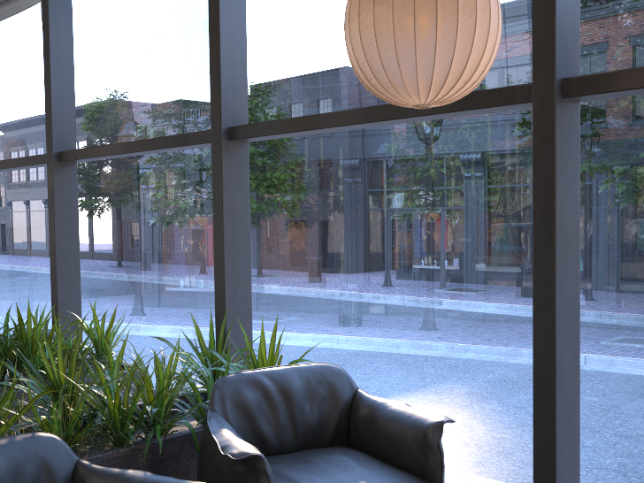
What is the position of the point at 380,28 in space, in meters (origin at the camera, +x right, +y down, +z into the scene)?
(0.16, -0.59, 2.19)

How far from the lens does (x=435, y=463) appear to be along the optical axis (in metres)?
3.22

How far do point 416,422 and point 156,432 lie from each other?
1112mm

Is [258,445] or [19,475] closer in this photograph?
[19,475]

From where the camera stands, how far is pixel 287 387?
3581 millimetres

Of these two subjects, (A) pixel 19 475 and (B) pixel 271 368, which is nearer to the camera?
(A) pixel 19 475

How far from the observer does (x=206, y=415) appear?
134 inches

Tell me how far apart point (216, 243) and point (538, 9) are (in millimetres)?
2271

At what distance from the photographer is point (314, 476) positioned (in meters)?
3.17

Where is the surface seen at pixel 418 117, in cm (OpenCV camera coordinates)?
(44, -56, 357)

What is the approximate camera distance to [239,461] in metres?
2.95

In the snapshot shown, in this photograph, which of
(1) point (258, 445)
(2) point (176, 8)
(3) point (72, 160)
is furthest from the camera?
(3) point (72, 160)

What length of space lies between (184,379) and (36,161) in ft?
10.9

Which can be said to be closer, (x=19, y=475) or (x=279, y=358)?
(x=19, y=475)

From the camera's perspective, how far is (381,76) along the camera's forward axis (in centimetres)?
226

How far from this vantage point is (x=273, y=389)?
3553 millimetres

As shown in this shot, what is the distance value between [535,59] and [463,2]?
1030 millimetres

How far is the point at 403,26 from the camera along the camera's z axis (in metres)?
2.16

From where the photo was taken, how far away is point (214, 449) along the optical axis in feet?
10.5

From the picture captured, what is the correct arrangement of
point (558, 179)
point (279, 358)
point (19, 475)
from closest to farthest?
point (19, 475) < point (558, 179) < point (279, 358)

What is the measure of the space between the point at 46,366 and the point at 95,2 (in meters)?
3.21

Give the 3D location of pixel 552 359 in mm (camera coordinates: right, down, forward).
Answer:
(901, 462, 3069)

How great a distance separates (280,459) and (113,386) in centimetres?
82
